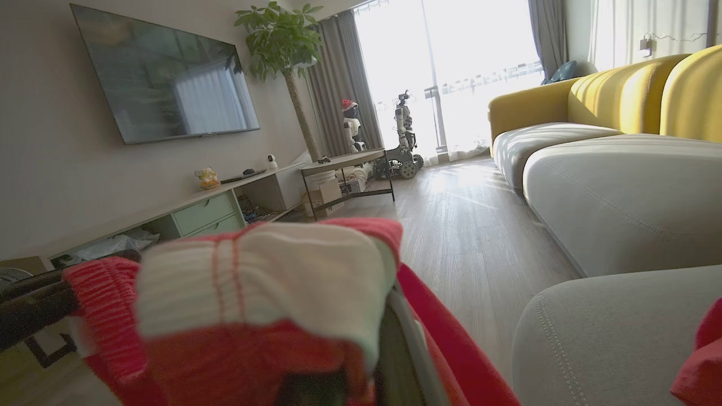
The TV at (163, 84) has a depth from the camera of 73.6 inches.
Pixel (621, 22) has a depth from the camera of 76.7 inches.
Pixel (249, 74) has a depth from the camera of 107.9 inches.
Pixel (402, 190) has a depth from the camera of 110.5 inches.
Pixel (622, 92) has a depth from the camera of 59.2 inches.
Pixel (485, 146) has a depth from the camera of 140.3 inches.
